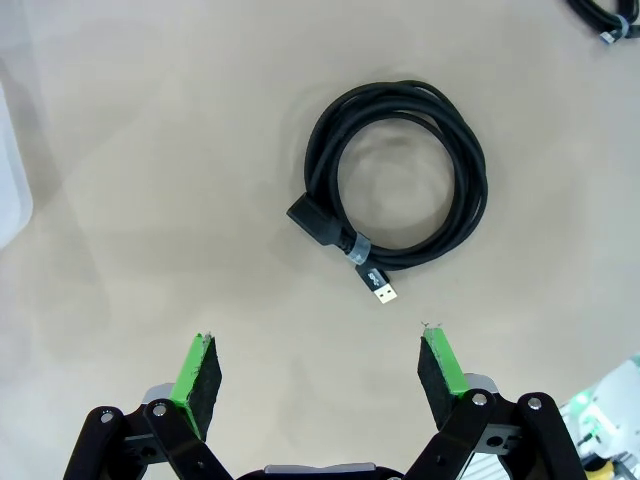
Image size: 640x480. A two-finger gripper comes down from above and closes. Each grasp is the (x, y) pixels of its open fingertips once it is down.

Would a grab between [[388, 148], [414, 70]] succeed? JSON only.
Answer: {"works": true}

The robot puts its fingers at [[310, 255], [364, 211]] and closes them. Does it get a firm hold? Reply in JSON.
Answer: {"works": true}

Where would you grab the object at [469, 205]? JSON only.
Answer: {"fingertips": [[396, 139], [404, 76]]}

